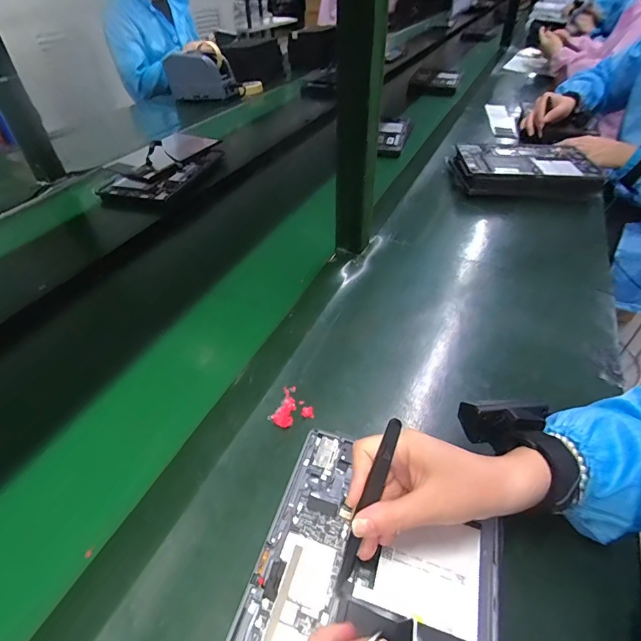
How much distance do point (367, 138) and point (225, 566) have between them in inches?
19.31

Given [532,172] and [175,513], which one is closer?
[175,513]

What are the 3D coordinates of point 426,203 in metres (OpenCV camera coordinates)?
(0.202, -0.221, 0.750)

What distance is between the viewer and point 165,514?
329mm

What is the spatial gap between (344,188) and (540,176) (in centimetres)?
43.0

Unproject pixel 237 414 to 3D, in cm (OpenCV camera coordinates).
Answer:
(-8.5, 9.7, 40.6)

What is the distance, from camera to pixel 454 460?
274 millimetres

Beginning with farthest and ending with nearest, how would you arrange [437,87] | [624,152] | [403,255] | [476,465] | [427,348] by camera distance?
[437,87] > [624,152] > [403,255] > [427,348] > [476,465]

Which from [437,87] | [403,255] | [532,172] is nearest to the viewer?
[403,255]

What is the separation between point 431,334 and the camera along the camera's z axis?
498 mm

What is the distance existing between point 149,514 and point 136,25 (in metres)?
1.814

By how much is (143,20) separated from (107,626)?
1897mm

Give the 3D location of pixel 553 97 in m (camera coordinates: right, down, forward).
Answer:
(0.565, -0.542, 0.959)

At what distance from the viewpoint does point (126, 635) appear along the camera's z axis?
0.275m

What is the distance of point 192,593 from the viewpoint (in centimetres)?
29.6

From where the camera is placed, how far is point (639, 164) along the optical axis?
2.820ft

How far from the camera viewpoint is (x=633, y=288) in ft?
3.146

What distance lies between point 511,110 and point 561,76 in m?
0.419

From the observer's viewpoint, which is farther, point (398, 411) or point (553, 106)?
point (553, 106)

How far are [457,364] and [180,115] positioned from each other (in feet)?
4.723

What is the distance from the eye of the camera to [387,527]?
0.260 metres

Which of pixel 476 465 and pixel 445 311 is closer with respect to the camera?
pixel 476 465

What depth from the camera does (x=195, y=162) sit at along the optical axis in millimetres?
881
